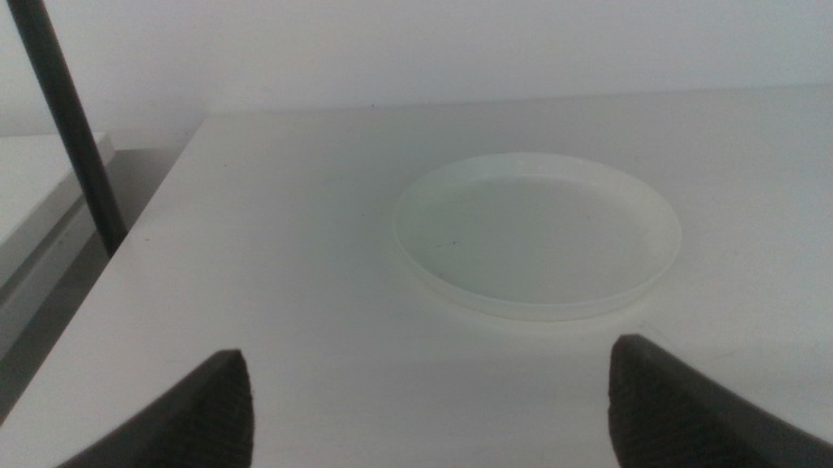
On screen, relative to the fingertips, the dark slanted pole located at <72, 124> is higher.
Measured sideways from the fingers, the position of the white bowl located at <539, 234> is 0.081 m to the right.
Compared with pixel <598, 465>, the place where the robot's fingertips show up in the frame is higher.
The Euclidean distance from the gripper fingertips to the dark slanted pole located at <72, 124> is 0.390 m.
